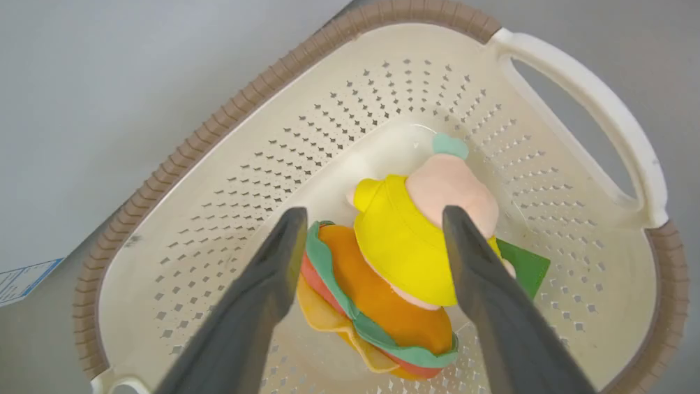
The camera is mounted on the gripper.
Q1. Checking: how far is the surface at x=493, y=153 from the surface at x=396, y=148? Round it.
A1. The actual distance between the surface at x=493, y=153 and the surface at x=396, y=148 is close to 8 centimeters.

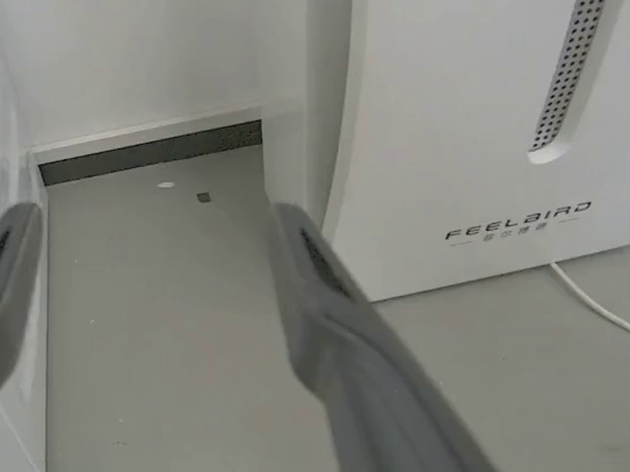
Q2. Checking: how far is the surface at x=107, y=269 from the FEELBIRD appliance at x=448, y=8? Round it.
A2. The actual distance between the surface at x=107, y=269 and the FEELBIRD appliance at x=448, y=8 is close to 48 centimeters.

